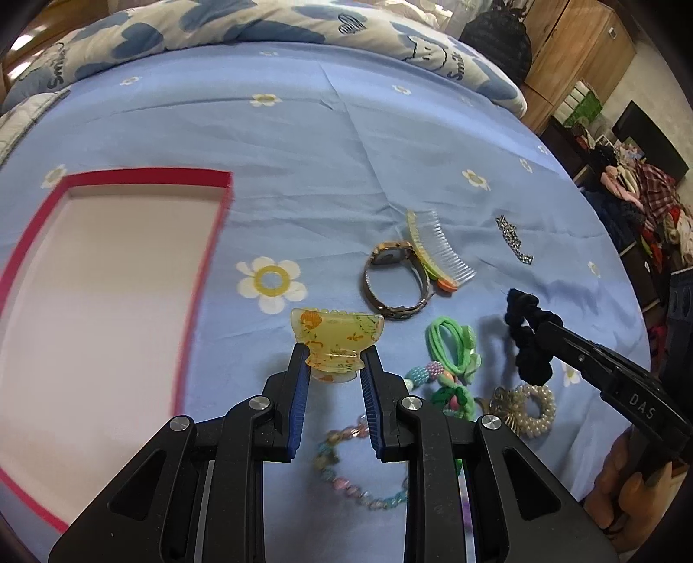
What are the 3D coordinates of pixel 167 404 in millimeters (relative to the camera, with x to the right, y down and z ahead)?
(-97, 70, 122)

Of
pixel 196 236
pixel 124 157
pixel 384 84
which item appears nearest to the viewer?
pixel 196 236

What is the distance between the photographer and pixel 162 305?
0.500ft

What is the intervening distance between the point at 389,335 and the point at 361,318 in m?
0.074

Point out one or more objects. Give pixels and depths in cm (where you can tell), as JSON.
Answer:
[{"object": "beaded bracelet", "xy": [359, 468]}, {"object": "clear hair comb", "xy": [438, 249]}, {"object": "blue flowered bedsheet", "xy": [329, 142], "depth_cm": 28.4}]

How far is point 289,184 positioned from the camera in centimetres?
23.5

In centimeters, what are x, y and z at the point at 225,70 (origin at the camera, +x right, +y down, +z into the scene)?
(-20.8, -40.7, 35.3)

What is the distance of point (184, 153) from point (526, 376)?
14.97 inches

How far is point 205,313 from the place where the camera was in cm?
15.9

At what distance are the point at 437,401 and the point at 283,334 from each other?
0.351 feet

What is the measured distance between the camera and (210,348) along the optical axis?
14.8 centimetres

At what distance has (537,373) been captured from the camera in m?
0.150

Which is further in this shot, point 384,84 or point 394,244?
point 384,84

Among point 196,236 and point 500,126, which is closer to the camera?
point 196,236

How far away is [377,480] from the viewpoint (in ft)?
0.420

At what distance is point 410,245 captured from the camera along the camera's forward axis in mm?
216

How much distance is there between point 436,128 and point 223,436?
51.1 centimetres

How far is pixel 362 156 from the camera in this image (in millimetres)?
284
